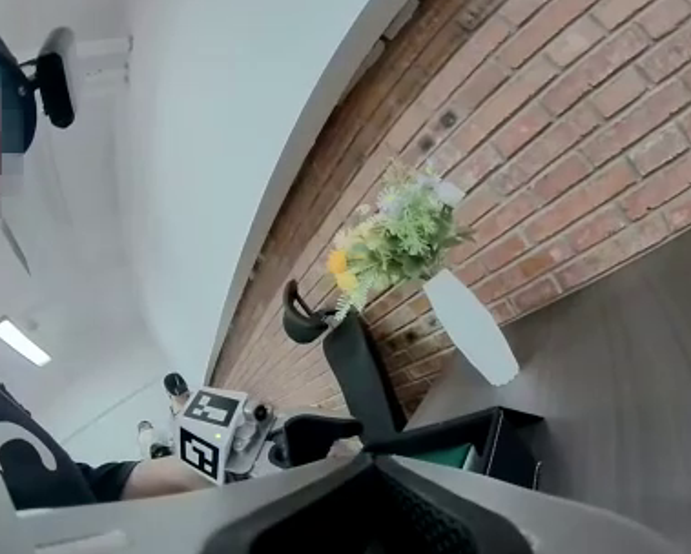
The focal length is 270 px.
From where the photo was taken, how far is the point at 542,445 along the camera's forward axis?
0.705 ft

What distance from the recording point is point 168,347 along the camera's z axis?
2836mm

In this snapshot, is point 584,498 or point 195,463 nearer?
point 584,498

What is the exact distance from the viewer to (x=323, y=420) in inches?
12.06

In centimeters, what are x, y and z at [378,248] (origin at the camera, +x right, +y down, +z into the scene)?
(4.4, -3.9, 37.7)

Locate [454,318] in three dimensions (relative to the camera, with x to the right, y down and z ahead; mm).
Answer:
(170, 61, 403)

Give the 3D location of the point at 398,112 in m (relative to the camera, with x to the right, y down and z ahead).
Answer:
(0.109, -0.371, 0.579)

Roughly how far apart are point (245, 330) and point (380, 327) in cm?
100.1

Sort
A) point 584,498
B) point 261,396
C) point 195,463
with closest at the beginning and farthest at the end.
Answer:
1. point 584,498
2. point 195,463
3. point 261,396

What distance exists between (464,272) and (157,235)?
1723 millimetres

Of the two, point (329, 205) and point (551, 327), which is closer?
point (551, 327)

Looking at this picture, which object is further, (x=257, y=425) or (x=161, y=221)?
(x=161, y=221)

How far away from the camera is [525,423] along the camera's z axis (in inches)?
9.29

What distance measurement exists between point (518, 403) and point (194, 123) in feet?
3.887

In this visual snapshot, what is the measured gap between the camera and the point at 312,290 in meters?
1.001

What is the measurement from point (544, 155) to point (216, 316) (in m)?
1.471

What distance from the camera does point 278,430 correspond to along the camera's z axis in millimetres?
284

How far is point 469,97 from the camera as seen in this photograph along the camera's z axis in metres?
0.476

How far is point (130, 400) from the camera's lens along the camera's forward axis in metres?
2.920

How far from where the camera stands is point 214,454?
0.224 metres

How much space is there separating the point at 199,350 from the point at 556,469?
2235mm

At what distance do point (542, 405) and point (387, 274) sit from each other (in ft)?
0.920

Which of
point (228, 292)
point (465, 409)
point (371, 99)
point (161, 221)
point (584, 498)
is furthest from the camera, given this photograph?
point (161, 221)
